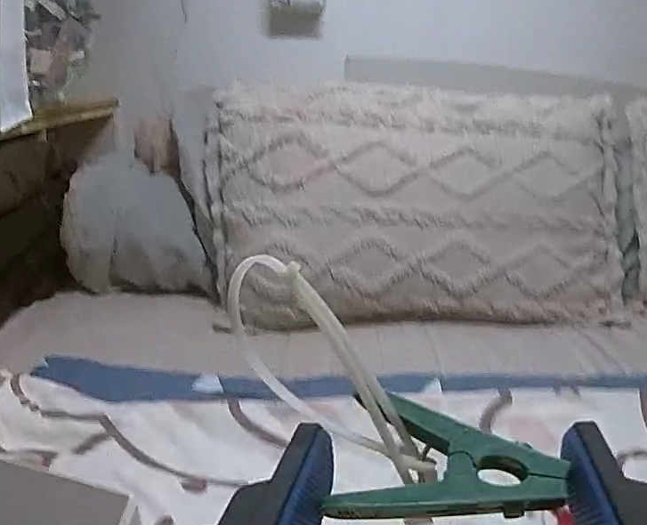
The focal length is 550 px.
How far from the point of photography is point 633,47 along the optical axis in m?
1.12

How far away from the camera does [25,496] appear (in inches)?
12.12

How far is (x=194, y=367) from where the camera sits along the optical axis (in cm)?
70.5

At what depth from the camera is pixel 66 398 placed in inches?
21.44

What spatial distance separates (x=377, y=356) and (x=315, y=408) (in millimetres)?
216

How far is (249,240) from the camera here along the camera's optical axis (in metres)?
0.80

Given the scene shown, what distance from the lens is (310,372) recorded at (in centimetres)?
69.5

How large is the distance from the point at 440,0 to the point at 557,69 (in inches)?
12.79

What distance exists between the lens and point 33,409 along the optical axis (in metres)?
0.52

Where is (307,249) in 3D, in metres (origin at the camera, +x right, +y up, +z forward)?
(-0.024, 0.019, 0.797)

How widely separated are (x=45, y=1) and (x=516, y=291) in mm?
965

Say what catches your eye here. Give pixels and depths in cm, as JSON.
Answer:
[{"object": "green clothes peg", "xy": [460, 475], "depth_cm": 9.7}, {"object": "white box", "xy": [3, 480], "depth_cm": 30.6}]

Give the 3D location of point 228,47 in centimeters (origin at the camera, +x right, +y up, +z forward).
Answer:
(-23.9, 49.7, 120.0)

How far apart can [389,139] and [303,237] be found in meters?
0.20

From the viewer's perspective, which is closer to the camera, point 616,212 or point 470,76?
point 616,212

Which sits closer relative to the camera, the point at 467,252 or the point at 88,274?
the point at 467,252

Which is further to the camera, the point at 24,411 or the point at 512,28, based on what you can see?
the point at 512,28

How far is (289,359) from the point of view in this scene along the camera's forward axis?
73.3cm
